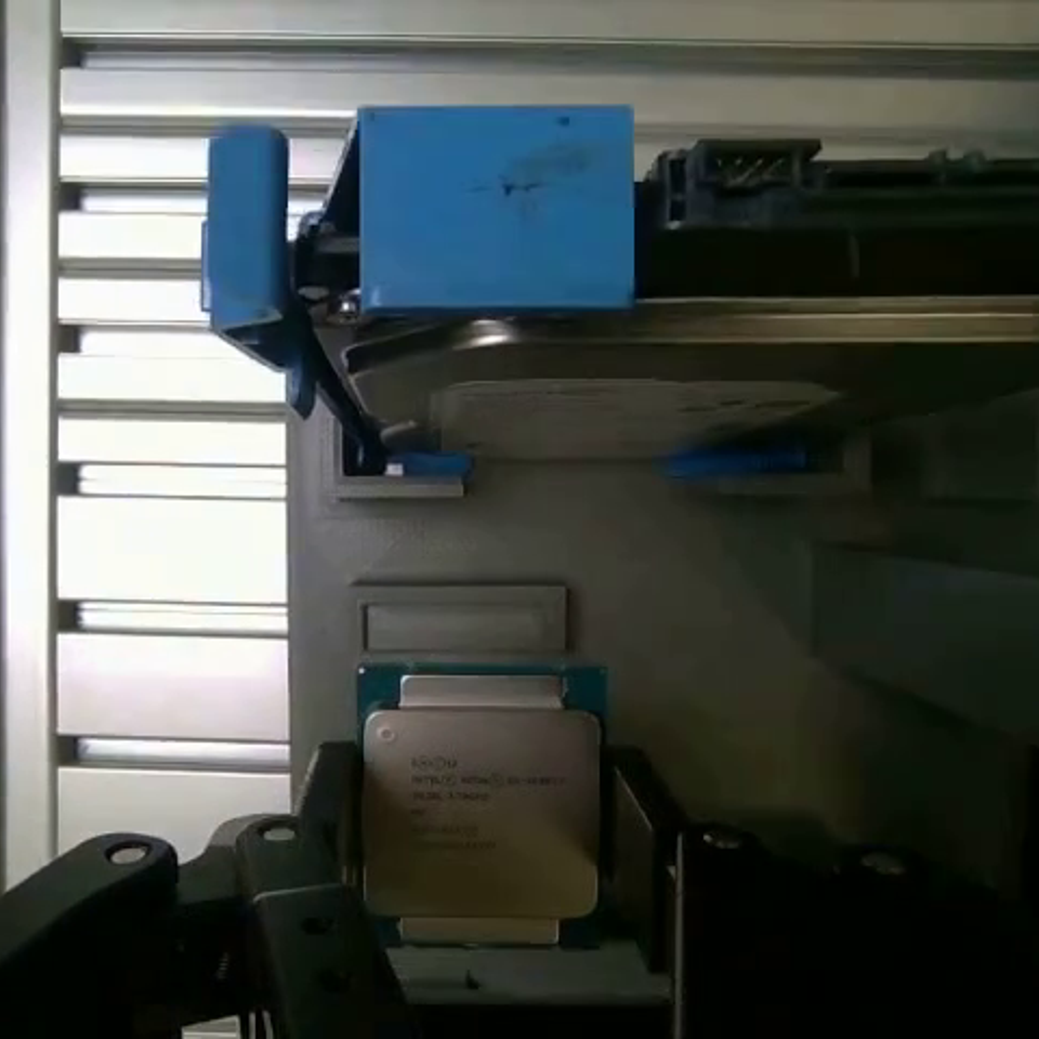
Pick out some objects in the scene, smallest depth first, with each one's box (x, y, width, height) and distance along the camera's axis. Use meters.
- blue plastic bracket: [201, 126, 184, 346]; 0.076 m
- blue plastic bracket: [355, 106, 281, 210]; 0.079 m

